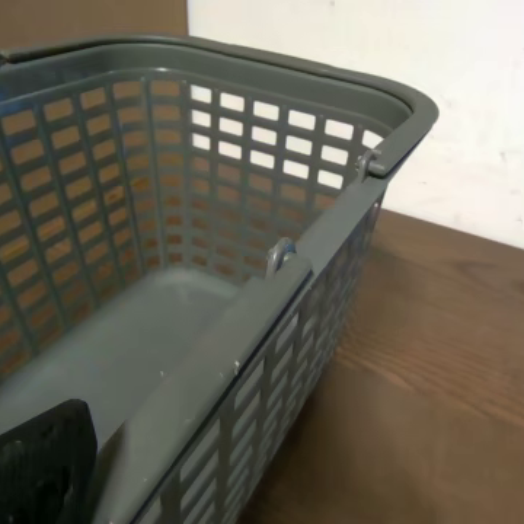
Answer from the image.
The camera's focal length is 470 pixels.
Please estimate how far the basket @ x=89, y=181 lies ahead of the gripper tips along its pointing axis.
35.8 cm
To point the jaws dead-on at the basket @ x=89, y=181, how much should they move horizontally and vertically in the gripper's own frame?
21.0 cm left, 5.4 cm down
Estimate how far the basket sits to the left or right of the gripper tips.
21.0 cm left
